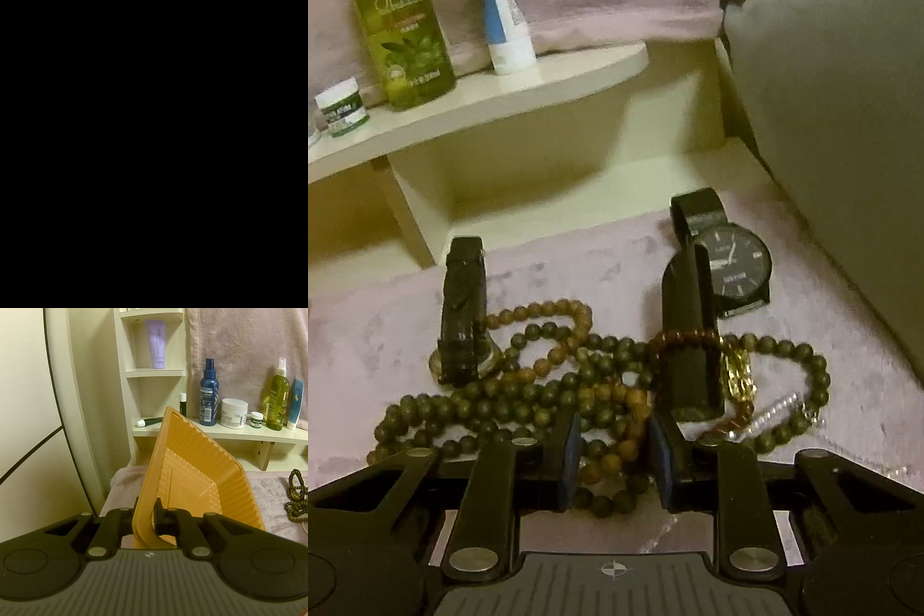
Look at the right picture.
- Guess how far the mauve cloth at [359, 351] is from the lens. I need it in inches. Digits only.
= 10.3
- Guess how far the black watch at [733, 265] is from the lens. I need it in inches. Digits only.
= 9.4
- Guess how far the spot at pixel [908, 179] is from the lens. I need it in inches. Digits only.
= 6.5
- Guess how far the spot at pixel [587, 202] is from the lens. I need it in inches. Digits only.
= 13.9
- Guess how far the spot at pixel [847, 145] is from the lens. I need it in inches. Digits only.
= 7.7
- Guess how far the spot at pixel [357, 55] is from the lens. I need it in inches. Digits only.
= 11.3
